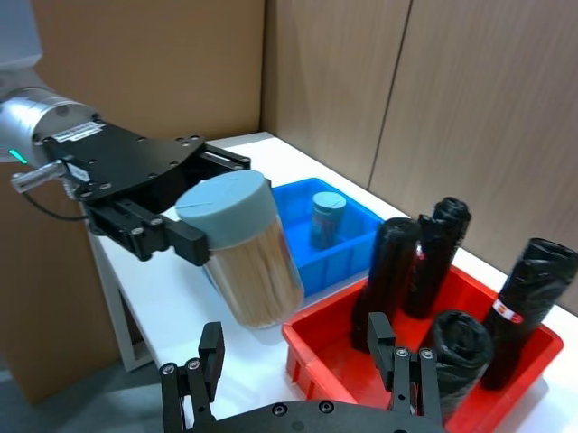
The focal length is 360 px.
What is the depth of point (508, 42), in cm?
46.8
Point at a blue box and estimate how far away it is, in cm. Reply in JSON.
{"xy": [323, 268], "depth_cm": 45.9}
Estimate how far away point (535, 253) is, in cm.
32.5
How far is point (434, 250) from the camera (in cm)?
40.0
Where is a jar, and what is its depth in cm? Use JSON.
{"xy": [251, 270], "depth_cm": 18.1}
